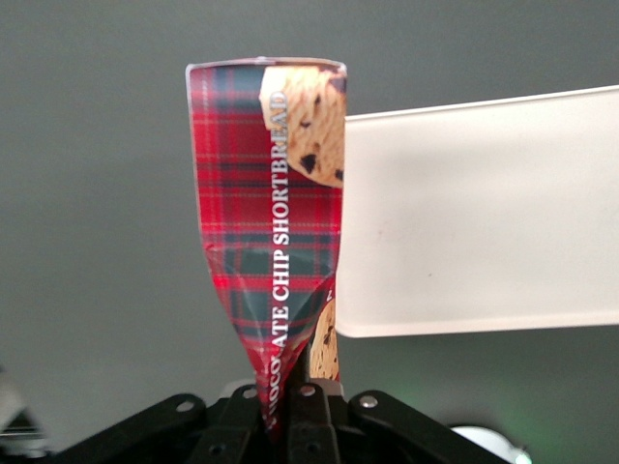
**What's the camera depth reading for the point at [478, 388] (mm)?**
Roughly 494mm.

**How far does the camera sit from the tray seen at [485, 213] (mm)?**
The camera is 388mm from the tray seen at [485, 213].

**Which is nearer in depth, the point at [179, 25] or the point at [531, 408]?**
It's the point at [179, 25].

